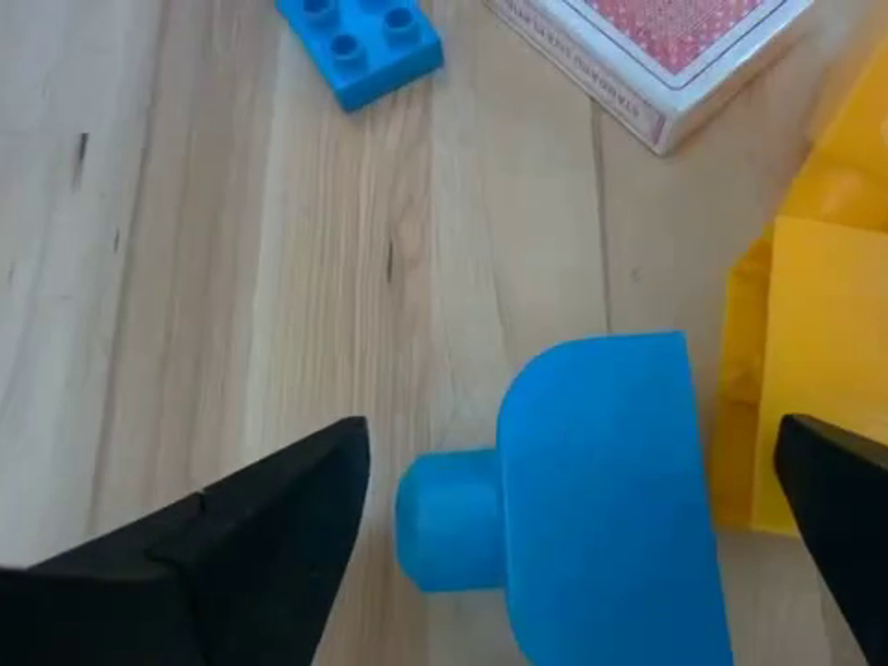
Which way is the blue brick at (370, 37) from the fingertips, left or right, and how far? 0.051 m left
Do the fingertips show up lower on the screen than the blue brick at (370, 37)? yes
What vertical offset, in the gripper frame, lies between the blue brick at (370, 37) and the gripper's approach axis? 0.076 m up
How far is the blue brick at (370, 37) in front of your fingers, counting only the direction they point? roughly 0.075 m
